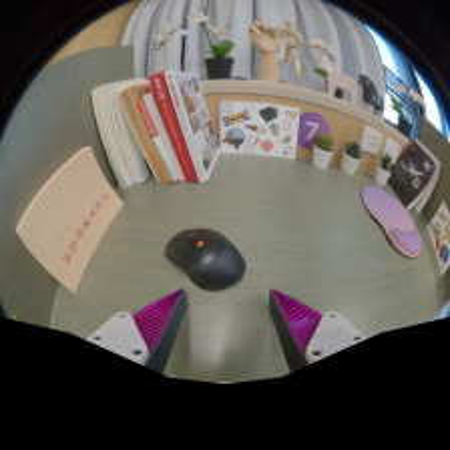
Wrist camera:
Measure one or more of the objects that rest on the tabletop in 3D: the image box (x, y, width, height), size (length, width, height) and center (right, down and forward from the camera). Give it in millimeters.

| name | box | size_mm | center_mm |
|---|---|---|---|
| black computer mouse | [165, 229, 80, 62] | [97, 58, 41] | [-26, 42, 214] |

